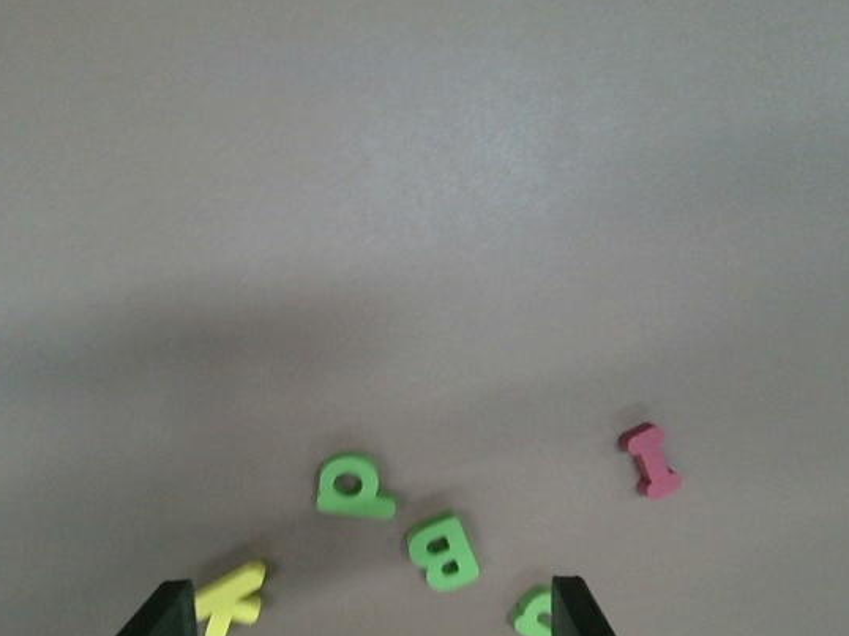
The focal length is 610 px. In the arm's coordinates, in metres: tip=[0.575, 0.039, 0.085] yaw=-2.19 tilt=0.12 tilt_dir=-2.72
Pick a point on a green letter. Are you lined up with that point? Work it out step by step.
Green letter: at (437, 543)
Spot straight below the gripper: (365, 477)
Error right in the image ~ 0.030 m
Error up in the image ~ -0.033 m
Image right, in the arm's axes = (cos(yaw), sin(yaw)) = (cos(-2.19), sin(-2.19)) = (-0.580, -0.814)
Image up, in the arm's axes = (-sin(yaw), cos(yaw)) = (0.814, -0.580)
Move = error right * image right + error up * image up = 0.030 * (-0.580, -0.814) + (-0.033) * (0.814, -0.580) = (-0.044, -0.005) m
New position = tip + move = (0.575, 0.039) + (-0.044, -0.005) = (0.531, 0.034) m
Length of the move = sqrt((-0.044)**2 + (-0.005)**2) = 0.044 m
Lined up (within 0.02 m)? 0.044 >= 0.02, so no
